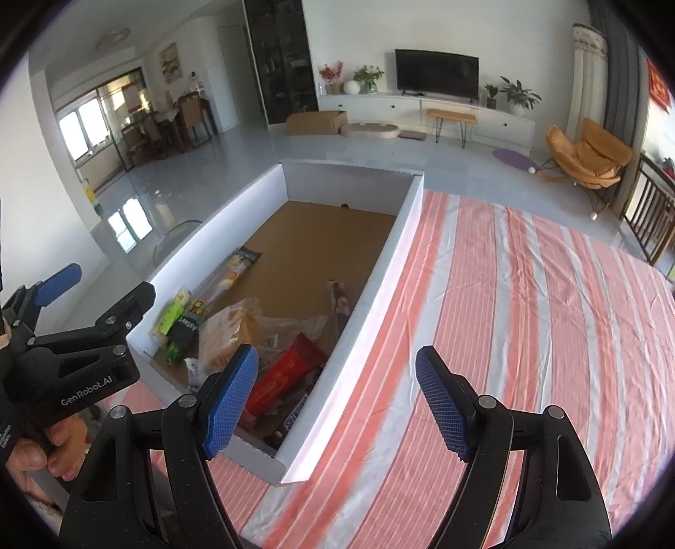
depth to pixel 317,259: 43 cm
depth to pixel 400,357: 30 cm
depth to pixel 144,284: 14 cm
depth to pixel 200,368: 27 cm
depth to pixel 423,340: 31 cm
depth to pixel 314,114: 241 cm
